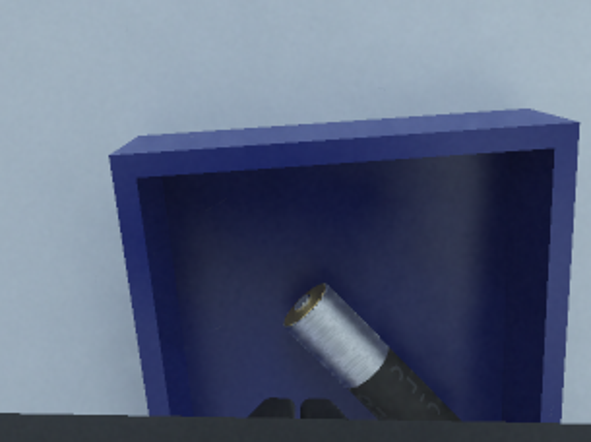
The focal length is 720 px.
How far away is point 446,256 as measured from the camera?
0.719 ft

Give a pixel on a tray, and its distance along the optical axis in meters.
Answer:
[365,235], 0.217 meters

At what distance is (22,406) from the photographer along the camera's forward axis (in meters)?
0.231

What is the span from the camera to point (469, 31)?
0.680 ft

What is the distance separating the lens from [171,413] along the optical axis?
0.634 ft

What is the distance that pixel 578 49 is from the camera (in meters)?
0.209

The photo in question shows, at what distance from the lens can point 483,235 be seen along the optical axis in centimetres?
21.8

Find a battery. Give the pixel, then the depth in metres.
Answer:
(361,359), 0.207 metres

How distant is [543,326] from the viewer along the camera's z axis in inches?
7.44
